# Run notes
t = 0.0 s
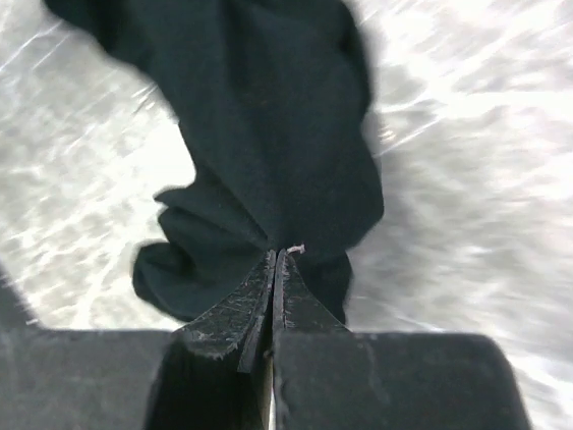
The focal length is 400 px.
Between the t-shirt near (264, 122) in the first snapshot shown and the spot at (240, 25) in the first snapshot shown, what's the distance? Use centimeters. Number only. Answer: 8.6
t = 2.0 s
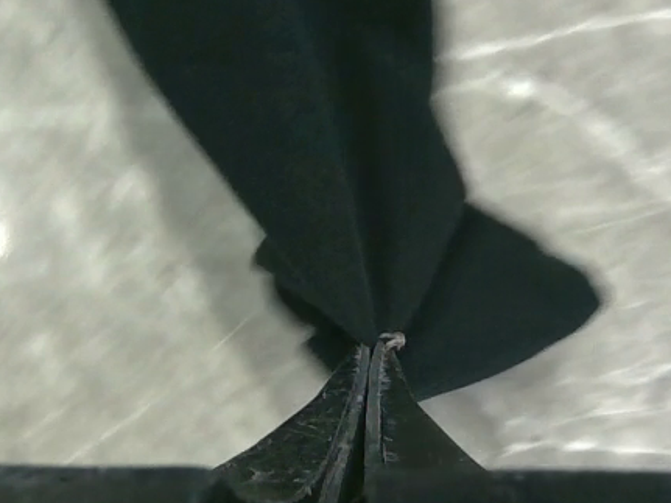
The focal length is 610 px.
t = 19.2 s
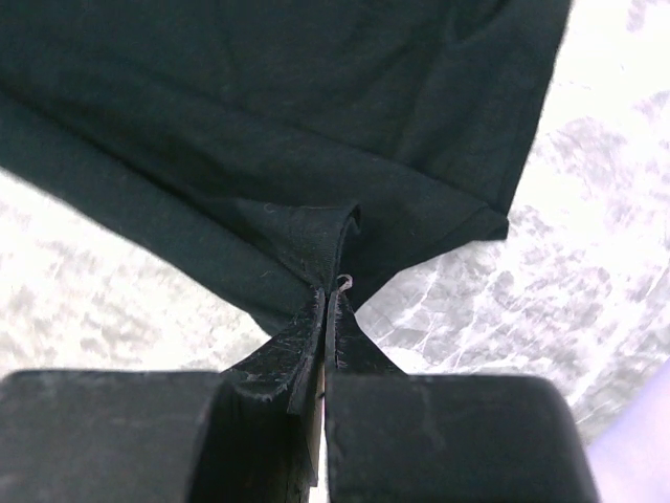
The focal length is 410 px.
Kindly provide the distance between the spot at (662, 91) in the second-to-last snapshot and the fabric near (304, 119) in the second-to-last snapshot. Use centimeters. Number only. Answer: 24.7
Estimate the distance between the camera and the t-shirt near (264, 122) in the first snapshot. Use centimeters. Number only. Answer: 28.2
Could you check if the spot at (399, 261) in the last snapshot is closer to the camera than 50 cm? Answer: Yep.
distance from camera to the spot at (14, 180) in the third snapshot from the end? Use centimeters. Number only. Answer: 43.9
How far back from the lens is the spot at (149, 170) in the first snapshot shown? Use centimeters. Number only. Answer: 37.7
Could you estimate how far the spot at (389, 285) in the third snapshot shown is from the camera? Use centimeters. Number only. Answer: 24.0
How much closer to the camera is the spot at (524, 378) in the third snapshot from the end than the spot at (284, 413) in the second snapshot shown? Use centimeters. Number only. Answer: 6.3
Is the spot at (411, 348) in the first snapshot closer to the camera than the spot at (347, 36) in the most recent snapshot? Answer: Yep.
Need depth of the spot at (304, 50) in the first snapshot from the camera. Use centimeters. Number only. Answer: 29.7
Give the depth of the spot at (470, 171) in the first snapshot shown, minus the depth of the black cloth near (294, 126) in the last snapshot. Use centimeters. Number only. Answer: 6.3
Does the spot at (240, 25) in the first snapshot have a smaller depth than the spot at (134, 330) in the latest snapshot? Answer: Nope.
